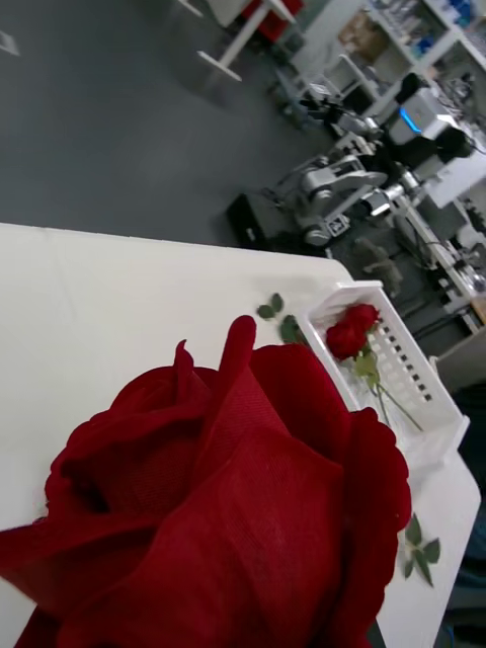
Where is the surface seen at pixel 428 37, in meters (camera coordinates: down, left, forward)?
(-3.772, -2.470, 5.160)

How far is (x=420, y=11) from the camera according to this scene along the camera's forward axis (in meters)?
5.162

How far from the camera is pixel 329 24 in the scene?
5819 mm

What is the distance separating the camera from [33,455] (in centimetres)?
35.5

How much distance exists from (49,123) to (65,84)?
425mm

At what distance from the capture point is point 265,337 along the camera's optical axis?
70.6cm

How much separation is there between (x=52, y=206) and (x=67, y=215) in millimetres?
65

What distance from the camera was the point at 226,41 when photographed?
4.761 metres

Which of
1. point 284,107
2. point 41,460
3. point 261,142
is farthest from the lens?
point 284,107

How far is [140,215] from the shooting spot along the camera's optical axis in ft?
6.434

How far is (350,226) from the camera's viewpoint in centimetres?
204.0

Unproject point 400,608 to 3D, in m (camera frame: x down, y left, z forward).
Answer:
(0.415, -0.233, 0.573)

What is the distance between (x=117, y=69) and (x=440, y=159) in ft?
6.932

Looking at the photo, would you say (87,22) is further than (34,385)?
Yes

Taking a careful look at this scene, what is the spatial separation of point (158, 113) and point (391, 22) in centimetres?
464.4

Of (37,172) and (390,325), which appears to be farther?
(37,172)

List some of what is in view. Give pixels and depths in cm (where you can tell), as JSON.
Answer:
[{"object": "held bloom", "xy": [223, 506]}, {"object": "red rose", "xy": [352, 332], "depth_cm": 78.8}]

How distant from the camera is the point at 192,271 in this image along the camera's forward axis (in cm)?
66.1
